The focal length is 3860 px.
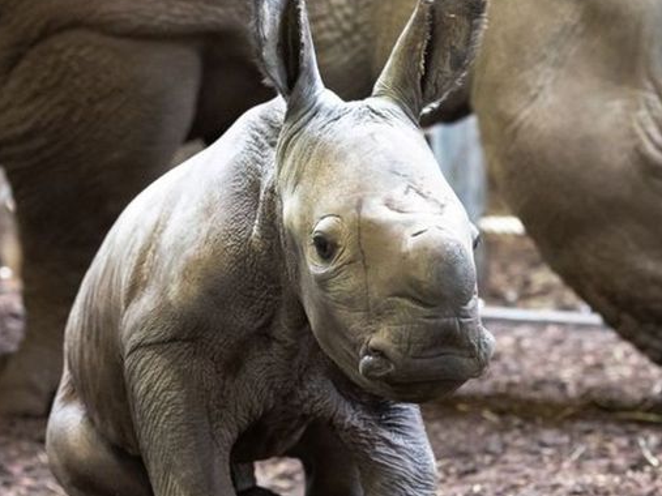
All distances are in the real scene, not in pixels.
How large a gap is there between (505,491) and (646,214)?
1.36 m

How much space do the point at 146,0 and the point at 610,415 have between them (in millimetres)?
2236

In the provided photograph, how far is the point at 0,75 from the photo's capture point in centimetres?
1070

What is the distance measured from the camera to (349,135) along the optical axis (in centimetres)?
589

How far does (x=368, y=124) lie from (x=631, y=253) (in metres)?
5.04

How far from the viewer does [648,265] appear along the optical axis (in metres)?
10.9

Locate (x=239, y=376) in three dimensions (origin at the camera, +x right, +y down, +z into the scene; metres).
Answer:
(-0.15, 0.21, 6.45)

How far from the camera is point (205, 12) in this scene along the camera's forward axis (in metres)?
10.4

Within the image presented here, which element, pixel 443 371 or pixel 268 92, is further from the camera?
pixel 268 92

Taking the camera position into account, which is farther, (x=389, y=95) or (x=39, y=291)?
(x=39, y=291)

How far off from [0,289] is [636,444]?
6568 millimetres

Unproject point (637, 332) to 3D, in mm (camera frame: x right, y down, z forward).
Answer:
(889, 244, 11155)

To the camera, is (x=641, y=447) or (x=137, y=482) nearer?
(x=137, y=482)

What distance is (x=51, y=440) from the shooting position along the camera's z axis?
24.2ft

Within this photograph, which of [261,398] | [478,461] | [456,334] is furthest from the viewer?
[478,461]

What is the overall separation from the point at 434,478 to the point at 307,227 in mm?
1020

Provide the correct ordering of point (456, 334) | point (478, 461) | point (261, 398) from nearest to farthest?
point (456, 334) < point (261, 398) < point (478, 461)

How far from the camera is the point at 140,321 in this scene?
6.50 metres

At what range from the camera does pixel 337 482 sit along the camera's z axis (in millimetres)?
7448

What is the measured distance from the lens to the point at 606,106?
425 inches

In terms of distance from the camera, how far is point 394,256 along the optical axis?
5.54m

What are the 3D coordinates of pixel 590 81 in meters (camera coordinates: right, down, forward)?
(0.73, -0.47, 10.78)

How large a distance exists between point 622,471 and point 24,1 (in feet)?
6.75
